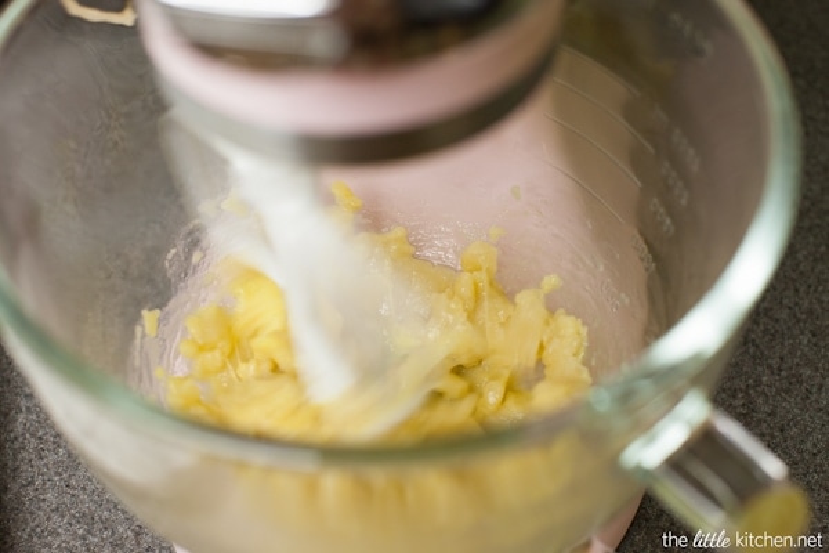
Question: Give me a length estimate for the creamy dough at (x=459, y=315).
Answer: 14.0 centimetres

